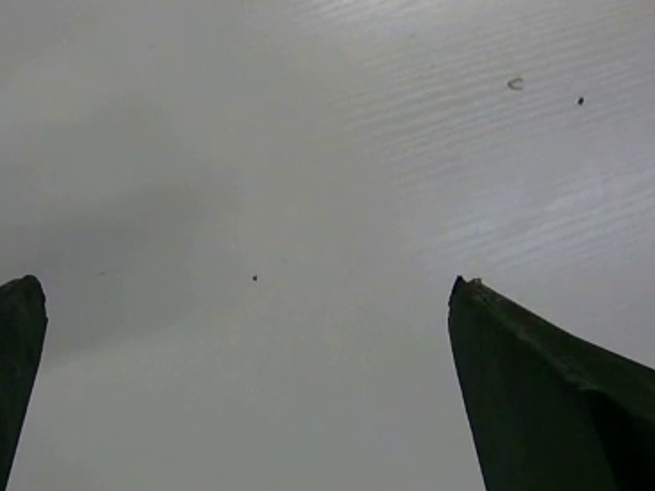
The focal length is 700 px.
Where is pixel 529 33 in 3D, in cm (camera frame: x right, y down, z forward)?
(8.3, -8.8, 29.1)

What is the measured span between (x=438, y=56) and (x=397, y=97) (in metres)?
0.023

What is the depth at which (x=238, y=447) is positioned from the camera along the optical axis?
327 mm

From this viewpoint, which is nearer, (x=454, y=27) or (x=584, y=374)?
(x=584, y=374)

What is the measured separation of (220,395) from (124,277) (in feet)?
0.233

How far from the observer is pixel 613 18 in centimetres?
29.7

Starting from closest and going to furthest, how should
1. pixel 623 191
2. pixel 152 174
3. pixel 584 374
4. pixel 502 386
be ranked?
pixel 584 374 < pixel 502 386 < pixel 152 174 < pixel 623 191

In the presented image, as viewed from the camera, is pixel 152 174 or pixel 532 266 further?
pixel 532 266

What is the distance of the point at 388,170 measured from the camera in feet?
0.978

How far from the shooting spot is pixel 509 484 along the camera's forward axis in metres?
0.118

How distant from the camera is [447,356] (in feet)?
1.098

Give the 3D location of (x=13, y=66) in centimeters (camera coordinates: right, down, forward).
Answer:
(-11.9, -6.7, 25.3)

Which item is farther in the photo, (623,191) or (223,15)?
(623,191)

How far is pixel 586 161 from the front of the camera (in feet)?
1.037

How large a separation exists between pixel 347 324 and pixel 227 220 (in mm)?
73

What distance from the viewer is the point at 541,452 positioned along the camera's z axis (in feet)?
0.338

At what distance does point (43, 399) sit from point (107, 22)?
163mm

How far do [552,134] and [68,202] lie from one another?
0.678 feet

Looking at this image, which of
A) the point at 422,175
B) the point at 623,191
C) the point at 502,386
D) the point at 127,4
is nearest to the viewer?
the point at 502,386

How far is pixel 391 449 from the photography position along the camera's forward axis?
0.346m

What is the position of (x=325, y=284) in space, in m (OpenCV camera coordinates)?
(-0.001, 0.017, 0.309)

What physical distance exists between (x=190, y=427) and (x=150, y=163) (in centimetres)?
12.4

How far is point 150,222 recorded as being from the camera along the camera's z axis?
283 mm
